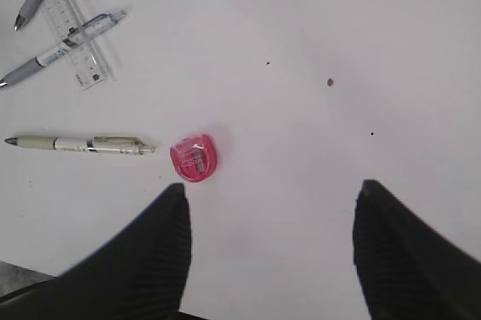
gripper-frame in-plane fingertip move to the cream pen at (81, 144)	left by 172mm and down by 122mm
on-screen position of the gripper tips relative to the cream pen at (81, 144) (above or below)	below
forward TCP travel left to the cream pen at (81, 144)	248mm
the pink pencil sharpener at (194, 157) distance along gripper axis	221mm
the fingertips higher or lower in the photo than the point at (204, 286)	higher
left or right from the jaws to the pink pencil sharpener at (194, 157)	left
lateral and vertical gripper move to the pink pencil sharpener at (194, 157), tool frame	left by 63mm and down by 122mm
